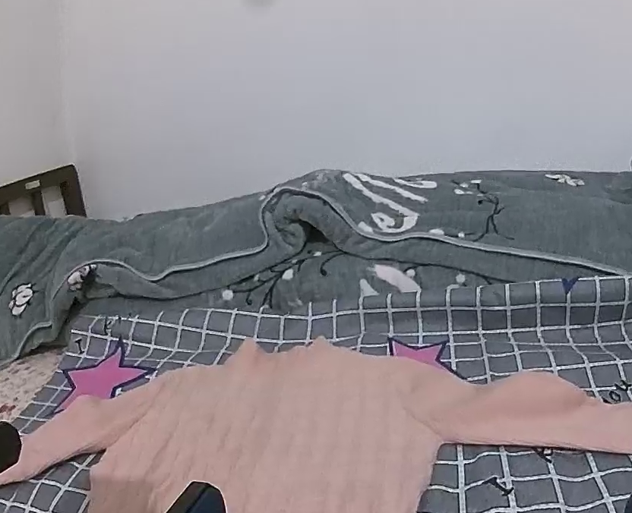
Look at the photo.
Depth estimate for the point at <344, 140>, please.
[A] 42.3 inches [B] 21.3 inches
A
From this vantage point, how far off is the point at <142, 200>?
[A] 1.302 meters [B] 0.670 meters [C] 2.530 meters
A
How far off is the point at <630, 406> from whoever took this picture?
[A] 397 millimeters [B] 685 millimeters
A
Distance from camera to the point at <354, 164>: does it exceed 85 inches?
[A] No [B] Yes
A
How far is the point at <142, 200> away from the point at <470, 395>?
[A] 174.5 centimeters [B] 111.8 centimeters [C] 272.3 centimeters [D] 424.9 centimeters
B
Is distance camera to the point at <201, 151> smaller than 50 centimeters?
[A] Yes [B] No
B
